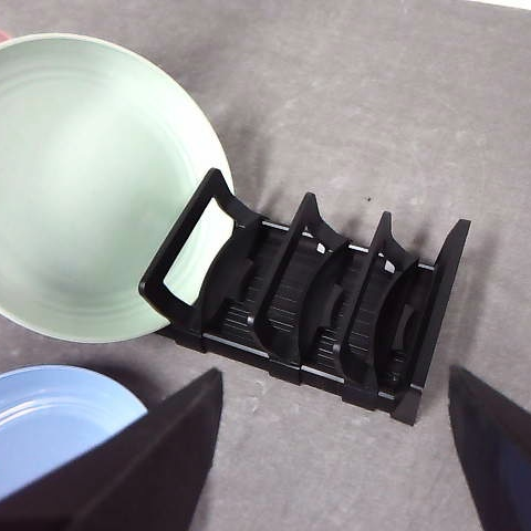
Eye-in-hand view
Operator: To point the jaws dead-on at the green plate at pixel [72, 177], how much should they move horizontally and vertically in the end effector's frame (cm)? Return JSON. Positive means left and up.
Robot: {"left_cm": 17.8, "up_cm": 0.4}
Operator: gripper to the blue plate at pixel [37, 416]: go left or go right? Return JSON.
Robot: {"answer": "left"}
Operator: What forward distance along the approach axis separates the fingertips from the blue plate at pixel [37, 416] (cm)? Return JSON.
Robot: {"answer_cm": 17.9}
